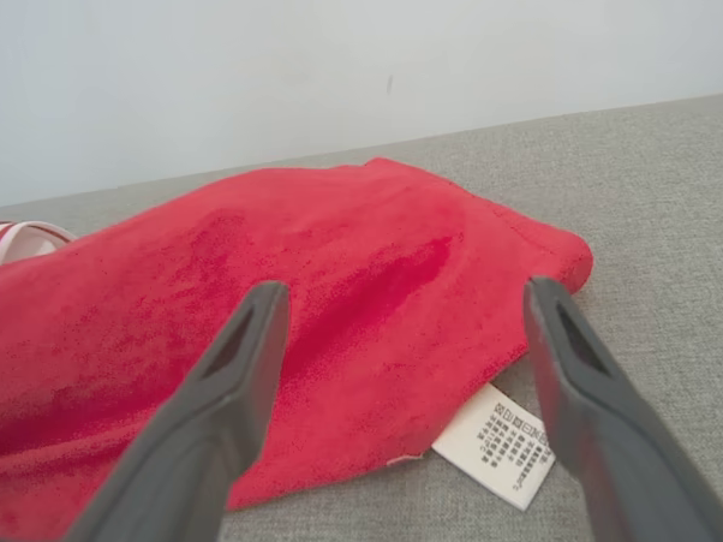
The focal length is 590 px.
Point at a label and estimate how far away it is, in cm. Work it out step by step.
Position in the image: (491, 442)
Edges: (457, 413), (544, 478)
Span in the image = sqrt((544 - 457)^2 + (478 - 413)^2) = 109 px
True span: about 3.5 cm
Distance = focal length * true span / span in the image = 590 * 3.5 / 109 = 18.9 cm
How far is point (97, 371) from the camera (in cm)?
19.9
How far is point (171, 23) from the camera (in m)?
0.553
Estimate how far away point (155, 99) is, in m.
0.595
